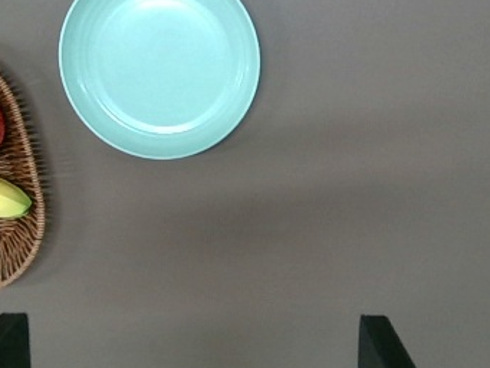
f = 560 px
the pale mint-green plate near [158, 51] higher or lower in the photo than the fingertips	higher
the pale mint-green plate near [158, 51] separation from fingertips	42 cm
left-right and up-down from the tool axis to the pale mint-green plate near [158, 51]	6 cm left / 9 cm up
